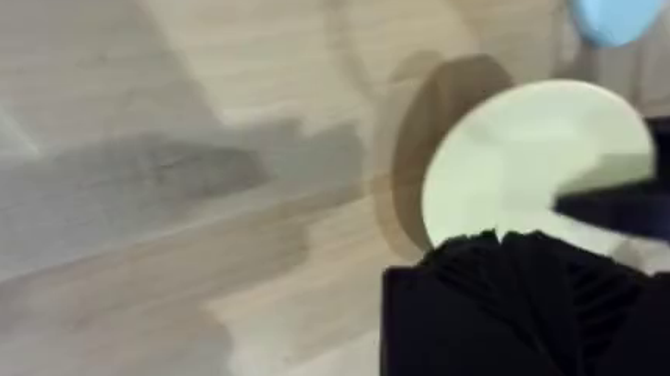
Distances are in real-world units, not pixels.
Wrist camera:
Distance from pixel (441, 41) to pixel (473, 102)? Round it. approximately 4 cm
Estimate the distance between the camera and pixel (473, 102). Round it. approximately 31 cm
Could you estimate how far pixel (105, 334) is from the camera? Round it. approximately 23 cm
